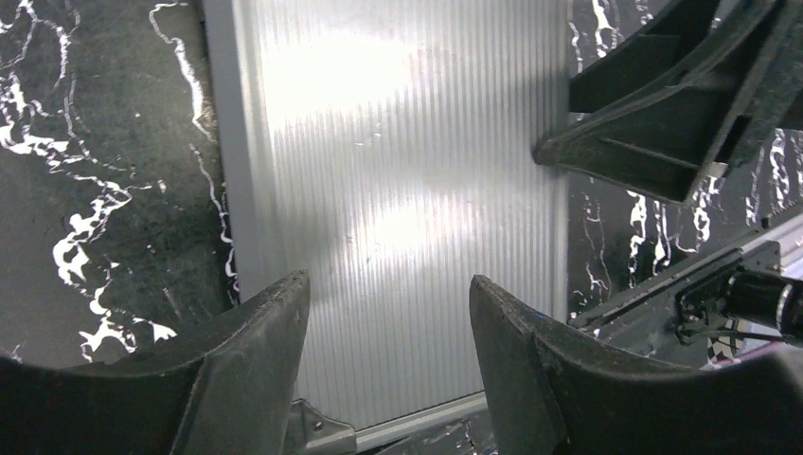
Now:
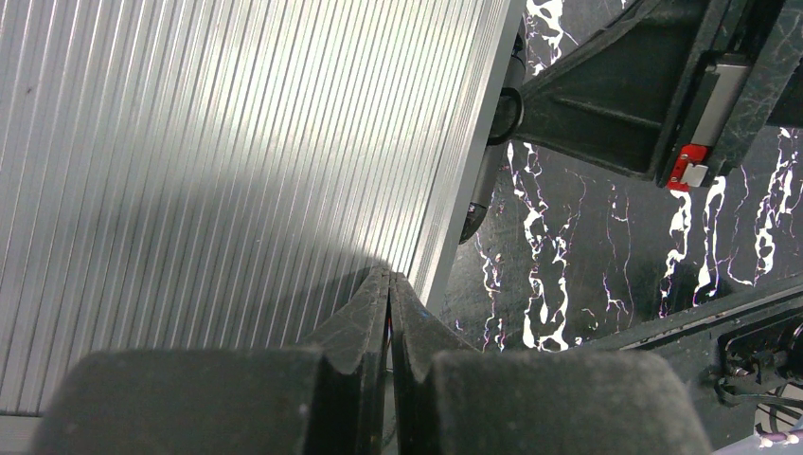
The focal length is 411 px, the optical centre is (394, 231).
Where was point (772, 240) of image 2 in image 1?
[706, 215]
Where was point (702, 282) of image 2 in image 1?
[658, 256]
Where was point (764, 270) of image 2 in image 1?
[703, 239]
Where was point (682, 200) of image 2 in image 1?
[637, 198]
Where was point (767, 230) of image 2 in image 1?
[702, 209]
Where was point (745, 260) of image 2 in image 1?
[688, 233]
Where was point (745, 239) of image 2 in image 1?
[687, 218]
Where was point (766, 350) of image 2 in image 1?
[710, 299]
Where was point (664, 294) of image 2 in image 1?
[631, 270]
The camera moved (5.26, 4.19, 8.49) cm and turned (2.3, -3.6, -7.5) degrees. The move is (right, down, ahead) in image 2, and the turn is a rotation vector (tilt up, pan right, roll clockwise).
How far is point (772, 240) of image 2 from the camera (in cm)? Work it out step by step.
Match in image 1: (706, 215)
Lens distortion: small
With the camera's turn undone = (706, 215) rotated by (-2.3, 3.6, 7.5) degrees = (747, 276)
Shift in y = 276 - 240 = 36 px
Pixels from centre = 276 - 231 = 45 px
Depth = (focal length × move down - pixels from centre × move ahead) / shift = (411 × 4.19 - 45 × 8.49) / 36 = (1722.09 - 382.05) / 36 = 1340.04 / 36 = 37.2 cm
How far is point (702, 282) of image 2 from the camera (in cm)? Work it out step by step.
Match in image 1: (658, 256)
Lens distortion: small
With the camera's turn undone = (658, 256) rotated by (-2.3, 3.6, 7.5) degrees = (690, 312)
Shift in y = 312 - 282 = 30 px
Pixels from centre = 312 - 231 = 81 px
Depth = (focal length × move down - pixels from centre × move ahead) / shift = (411 × 4.19 - 81 × 8.49) / 30 = (1722.09 - 687.69) / 30 = 1034.4 / 30 = 34.5 cm
